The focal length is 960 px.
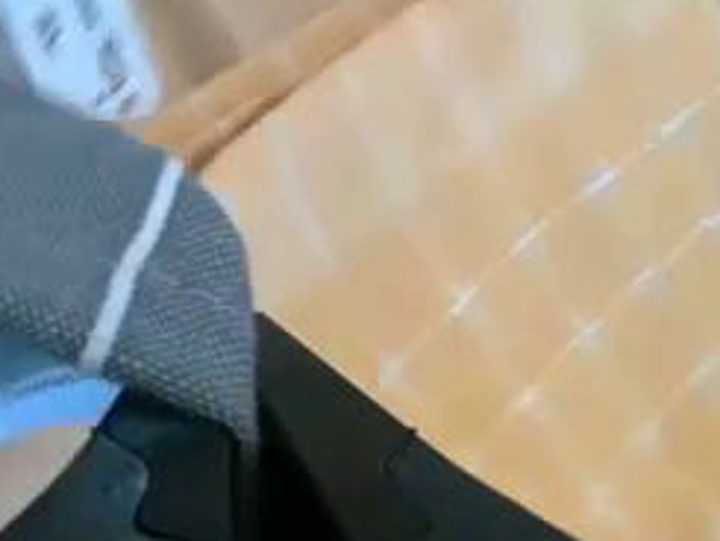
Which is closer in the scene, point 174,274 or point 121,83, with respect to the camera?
point 174,274

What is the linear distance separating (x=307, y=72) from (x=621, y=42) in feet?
0.343

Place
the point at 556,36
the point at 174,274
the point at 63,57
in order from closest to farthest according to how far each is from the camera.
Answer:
1. the point at 174,274
2. the point at 63,57
3. the point at 556,36

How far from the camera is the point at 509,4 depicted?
11.56 inches

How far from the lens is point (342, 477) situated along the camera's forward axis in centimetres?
7.2

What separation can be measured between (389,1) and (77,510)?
0.251 metres

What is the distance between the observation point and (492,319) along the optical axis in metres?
0.292

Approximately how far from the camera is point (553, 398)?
300mm

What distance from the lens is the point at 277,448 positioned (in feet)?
0.270

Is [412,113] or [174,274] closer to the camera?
[174,274]

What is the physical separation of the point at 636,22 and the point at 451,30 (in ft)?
0.209

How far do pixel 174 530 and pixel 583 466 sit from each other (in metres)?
0.255

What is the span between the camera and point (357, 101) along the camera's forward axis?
0.274 m

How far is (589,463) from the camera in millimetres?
303

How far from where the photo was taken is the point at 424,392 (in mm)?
273

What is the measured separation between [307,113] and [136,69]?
5.0 centimetres

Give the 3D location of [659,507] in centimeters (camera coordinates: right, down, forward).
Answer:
(8.5, 6.9, 31.3)

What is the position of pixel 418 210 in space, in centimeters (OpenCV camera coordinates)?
(1.5, -1.8, 28.4)

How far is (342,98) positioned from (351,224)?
36 millimetres

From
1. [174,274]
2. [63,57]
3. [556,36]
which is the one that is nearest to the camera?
[174,274]

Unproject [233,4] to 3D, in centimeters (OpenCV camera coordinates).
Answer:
(-3.5, -7.4, 25.9)

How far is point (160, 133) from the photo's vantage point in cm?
24.1

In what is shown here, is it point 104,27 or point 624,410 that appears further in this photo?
point 624,410
